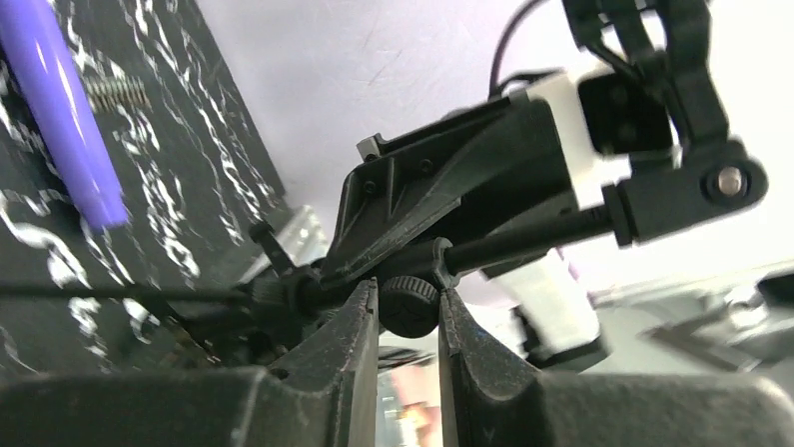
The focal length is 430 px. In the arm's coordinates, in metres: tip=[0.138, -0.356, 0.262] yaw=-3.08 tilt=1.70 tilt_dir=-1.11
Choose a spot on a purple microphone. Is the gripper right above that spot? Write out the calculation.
Purple microphone: at (42, 65)
Where the gripper would land: (408, 295)
Offset right in the picture: about -0.138 m
Offset up in the picture: about 0.179 m
Picture right, in the arm's axes = (cos(yaw), sin(yaw)) = (cos(-3.08), sin(-3.08)) = (-0.998, -0.062)
Picture up, in the arm's axes = (-sin(yaw), cos(yaw)) = (0.062, -0.998)
Move = offset right * picture right + offset up * picture up = -0.138 * (-0.998, -0.062) + 0.179 * (0.062, -0.998) = (0.149, -0.170) m
New position = tip + move = (0.138, -0.356) + (0.149, -0.170) = (0.287, -0.526) m
Distance to move = sqrt(0.149^2 + (-0.170)^2) = 0.226 m
Lined up (within 0.02 m)? 0.226 >= 0.02, so no
